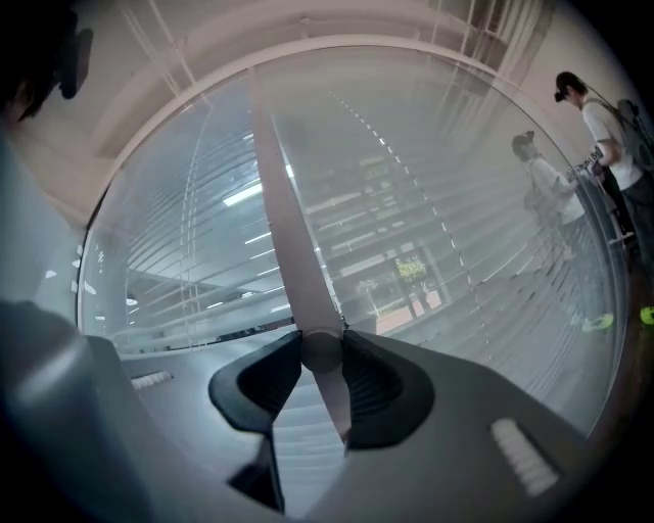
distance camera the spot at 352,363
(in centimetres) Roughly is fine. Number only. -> 9
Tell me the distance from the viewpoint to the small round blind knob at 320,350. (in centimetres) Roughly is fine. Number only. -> 10
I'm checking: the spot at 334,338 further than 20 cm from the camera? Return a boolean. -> False
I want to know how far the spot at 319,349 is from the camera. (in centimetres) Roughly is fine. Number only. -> 10
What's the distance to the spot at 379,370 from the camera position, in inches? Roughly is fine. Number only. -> 2
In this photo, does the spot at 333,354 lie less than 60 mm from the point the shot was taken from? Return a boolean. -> False
